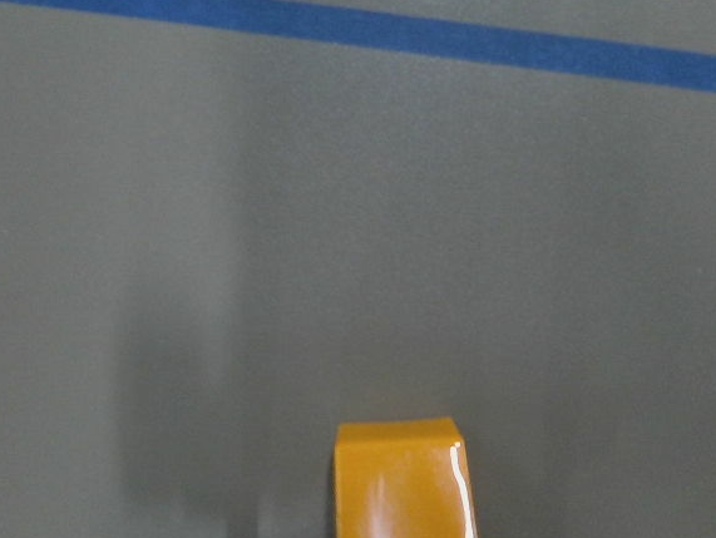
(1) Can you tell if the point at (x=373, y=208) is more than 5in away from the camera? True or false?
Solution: True.
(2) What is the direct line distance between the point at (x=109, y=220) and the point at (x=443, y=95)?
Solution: 3.8in.
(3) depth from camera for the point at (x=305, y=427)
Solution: 6.3in.
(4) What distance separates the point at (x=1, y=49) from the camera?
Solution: 6.3in.
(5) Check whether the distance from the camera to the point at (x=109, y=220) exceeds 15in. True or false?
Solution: False.
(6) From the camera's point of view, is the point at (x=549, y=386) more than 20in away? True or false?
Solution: False.
